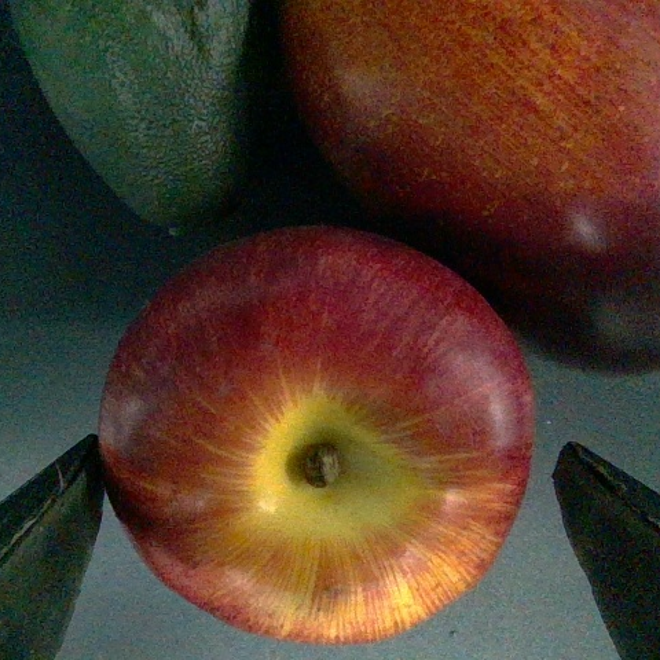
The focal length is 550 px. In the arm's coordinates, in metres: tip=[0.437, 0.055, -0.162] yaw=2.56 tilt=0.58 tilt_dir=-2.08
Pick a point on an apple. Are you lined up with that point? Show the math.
Apple: pixel (319, 433)
Where the gripper would land: (327, 459)
Gap right in the image ≈ -0.002 m
Gap up in the image ≈ 0.006 m
Image right, in the arm's axes = (cos(yaw), sin(yaw)) = (cos(2.56), sin(2.56)) = (-0.836, 0.549)
Image up, in the arm's axes = (-sin(yaw), cos(yaw)) = (-0.549, -0.836)
Move = gap right · image right + gap up · image up = -0.002 · (-0.836, 0.549) + 0.006 · (-0.549, -0.836) = (-0.002, -0.006) m
New position = tip + move = (0.437, 0.055) + (-0.002, -0.006) = (0.435, 0.049) m
Distance to move = √((-0.002)² + (-0.006)²) = 0.006 m
Lined up (within 0.02 m)? 0.006 < 0.02, so yes
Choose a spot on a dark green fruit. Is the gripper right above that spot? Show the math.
Dark green fruit: pixel (140, 96)
Where the gripper would land: (327, 459)
Gap right in the image ≈ -0.034 m
Gap up in the image ≈ 0.065 m
Image right, in the arm's axes = (cos(yaw), sin(yaw)) = (cos(2.56), sin(2.56)) = (-0.836, 0.549)
Image up, in the arm's axes = (-sin(yaw), cos(yaw)) = (-0.549, -0.836)
Move = gap right · image right + gap up · image up = -0.034 · (-0.836, 0.549) + 0.065 · (-0.549, -0.836) = (-0.007, -0.073) m
New position = tip + move = (0.437, 0.055) + (-0.007, -0.073) = (0.430, -0.018) m
Distance to move = √((-0.007)² + (-0.073)²) = 0.073 m
Lined up (within 0.02 m)? 0.073 ≥ 0.02, so no
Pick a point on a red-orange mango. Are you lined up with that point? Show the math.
Red-orange mango: pixel (505, 153)
Where the gripper would land: (327, 459)
Gap right in the image ≈ 0.028 m
Gap up in the image ≈ 0.052 m
Image right, in the arm's axes = (cos(yaw), sin(yaw)) = (cos(2.56), sin(2.56)) = (-0.836, 0.549)
Image up, in the arm's axes = (-sin(yaw), cos(yaw)) = (-0.549, -0.836)
Move = gap right · image right + gap up · image up = 0.028 · (-0.836, 0.549) + 0.052 · (-0.549, -0.836) = (-0.052, -0.028) m
New position = tip + move = (0.437, 0.055) + (-0.052, -0.028) = (0.385, 0.027) m
Distance to move = √((-0.052)² + (-0.028)²) = 0.059 m
Lined up (within 0.02 m)? 0.059 ≥ 0.02, so no
